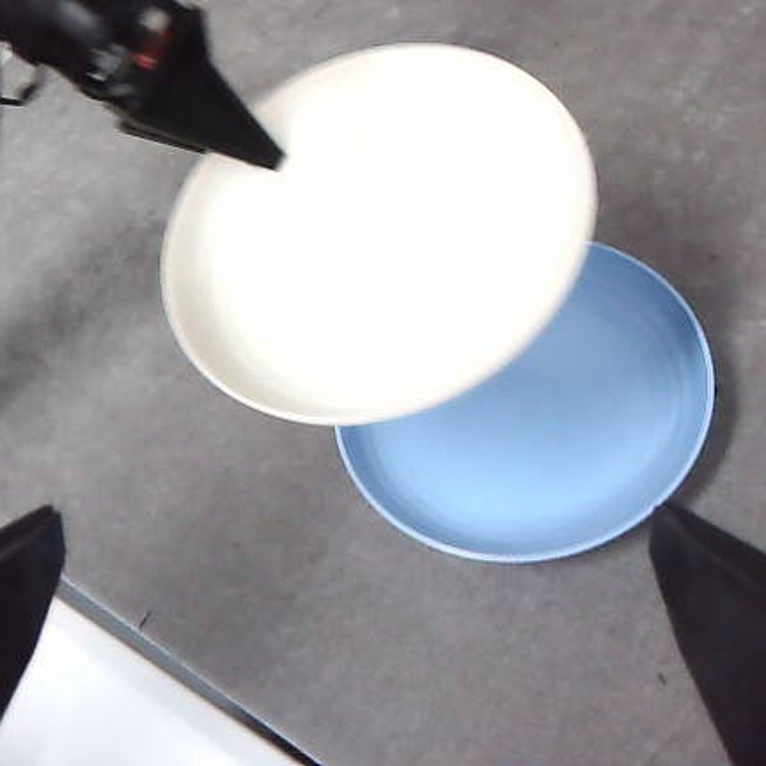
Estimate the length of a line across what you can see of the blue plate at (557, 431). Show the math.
Physical span ≈ 18.2 cm
Edges: (408, 534), (699, 325)
Span in pixels = √((699 − 408)² + (534 − 325)²) = 358 px
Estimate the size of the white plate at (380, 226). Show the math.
Physical span ≈ 18.6 cm
Edges: (227, 393), (531, 78)
Span in pixels = √((531 − 227)² + (393 − 78)²) = 438 px
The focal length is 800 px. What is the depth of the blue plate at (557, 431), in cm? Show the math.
Depth = focal length × physical span / span in pixels = 800 × 18.2 / 358 = 40.7 cm
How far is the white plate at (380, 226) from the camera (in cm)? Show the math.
Depth = focal length × physical span / span in pixels = 800 × 18.6 / 438 = 34.0 cm
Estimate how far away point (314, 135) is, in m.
0.39
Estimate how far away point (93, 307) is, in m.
0.60
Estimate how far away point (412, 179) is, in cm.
36.8
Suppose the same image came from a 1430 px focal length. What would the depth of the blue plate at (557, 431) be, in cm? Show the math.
Depth = focal length × physical span / span in pixels = 1430 × 18.2 / 358 = 72.7 cm
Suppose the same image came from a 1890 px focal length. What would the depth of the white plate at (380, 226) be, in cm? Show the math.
Depth = focal length × physical span / span in pixels = 1890 × 18.6 / 438 = 80.3 cm
